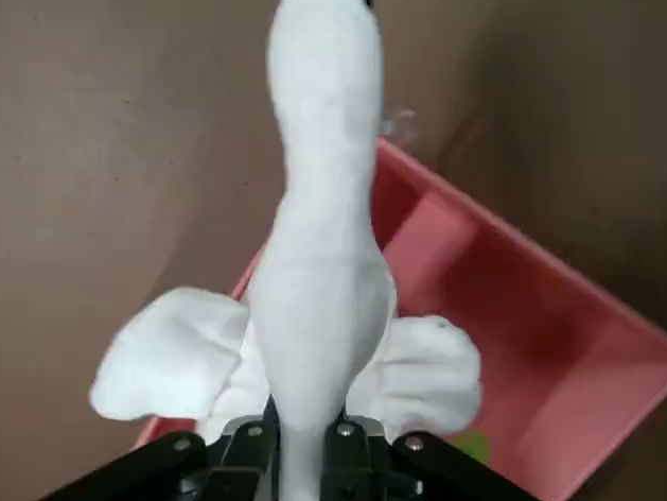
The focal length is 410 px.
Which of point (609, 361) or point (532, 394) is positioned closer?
point (609, 361)

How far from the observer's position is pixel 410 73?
1.014 ft

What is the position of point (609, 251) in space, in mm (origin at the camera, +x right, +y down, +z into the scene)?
(217, 0, 321)

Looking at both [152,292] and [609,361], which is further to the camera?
[152,292]

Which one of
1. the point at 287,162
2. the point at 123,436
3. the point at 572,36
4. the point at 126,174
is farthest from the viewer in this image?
the point at 123,436

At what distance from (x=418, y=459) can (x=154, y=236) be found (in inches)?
12.14

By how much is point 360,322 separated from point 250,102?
0.791 ft

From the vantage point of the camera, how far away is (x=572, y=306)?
316 mm

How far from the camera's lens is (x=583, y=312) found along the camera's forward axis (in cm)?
30.9

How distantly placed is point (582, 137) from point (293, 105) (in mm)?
261

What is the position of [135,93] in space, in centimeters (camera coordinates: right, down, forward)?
(-15.9, -12.5, 32.7)

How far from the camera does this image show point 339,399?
0.13 metres

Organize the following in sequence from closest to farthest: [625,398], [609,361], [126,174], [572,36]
[625,398] < [609,361] < [572,36] < [126,174]

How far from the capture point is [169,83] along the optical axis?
1.060ft

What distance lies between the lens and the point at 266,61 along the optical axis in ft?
1.03

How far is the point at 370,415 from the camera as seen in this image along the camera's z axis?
0.471 ft

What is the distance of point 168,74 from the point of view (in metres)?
0.32

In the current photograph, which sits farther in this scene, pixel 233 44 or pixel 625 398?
pixel 233 44

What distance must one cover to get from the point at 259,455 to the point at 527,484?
0.26 metres

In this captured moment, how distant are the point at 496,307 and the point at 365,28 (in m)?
0.26

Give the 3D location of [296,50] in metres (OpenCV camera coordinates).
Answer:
(-0.013, -0.072, 0.147)

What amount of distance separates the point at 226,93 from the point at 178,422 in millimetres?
244

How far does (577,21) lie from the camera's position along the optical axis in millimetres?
295
